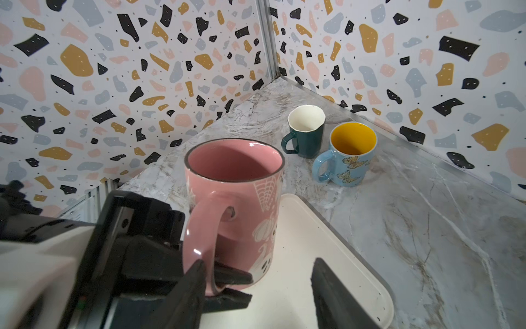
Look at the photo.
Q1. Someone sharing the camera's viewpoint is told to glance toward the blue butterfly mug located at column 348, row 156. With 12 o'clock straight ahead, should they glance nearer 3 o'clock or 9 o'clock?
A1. 3 o'clock

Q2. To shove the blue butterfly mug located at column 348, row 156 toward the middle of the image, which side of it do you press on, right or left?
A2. Right

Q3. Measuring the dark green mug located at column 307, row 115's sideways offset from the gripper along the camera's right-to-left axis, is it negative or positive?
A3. Negative

